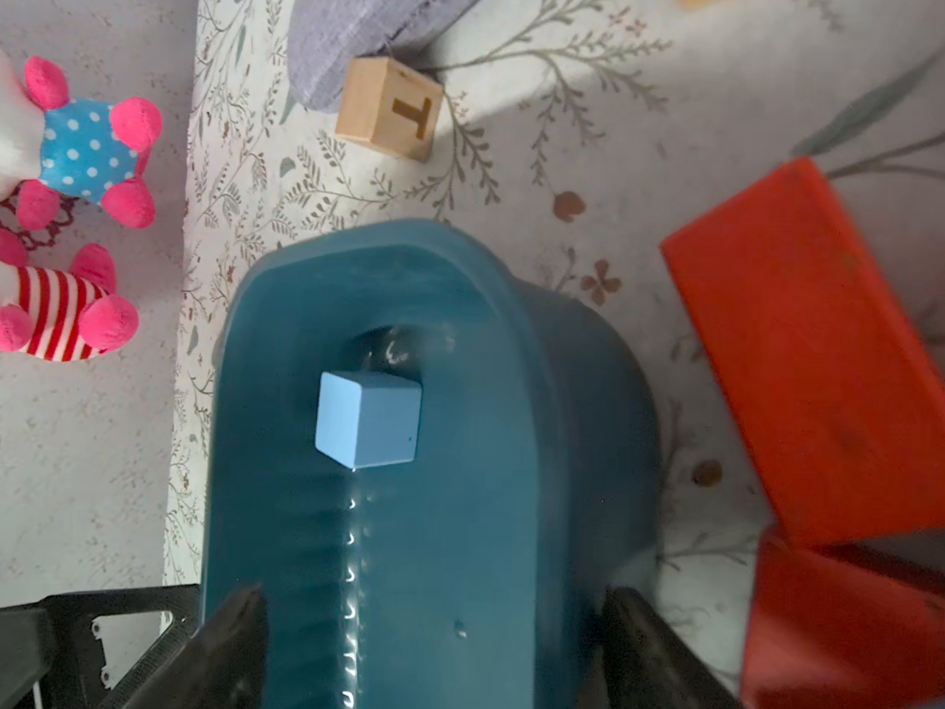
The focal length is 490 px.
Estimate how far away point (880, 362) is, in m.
0.08
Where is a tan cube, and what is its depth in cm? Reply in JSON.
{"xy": [389, 114], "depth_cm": 19.4}
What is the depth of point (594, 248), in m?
0.15
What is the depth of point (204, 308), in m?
0.42
